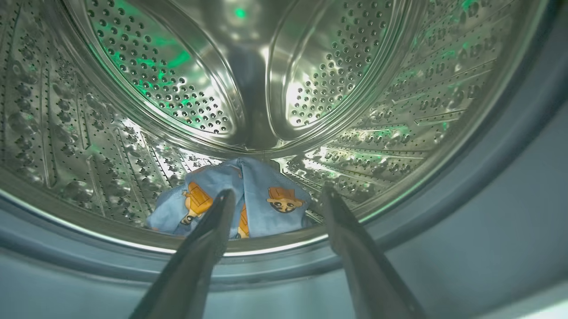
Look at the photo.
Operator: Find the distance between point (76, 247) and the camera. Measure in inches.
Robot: 5.2 inches
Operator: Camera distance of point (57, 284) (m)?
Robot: 0.114 metres
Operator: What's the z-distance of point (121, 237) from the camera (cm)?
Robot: 15.4 centimetres
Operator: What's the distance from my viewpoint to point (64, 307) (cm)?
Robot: 11.0 centimetres
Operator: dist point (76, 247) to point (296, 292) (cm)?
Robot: 14.5 centimetres
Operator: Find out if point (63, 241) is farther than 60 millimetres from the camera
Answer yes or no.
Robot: Yes
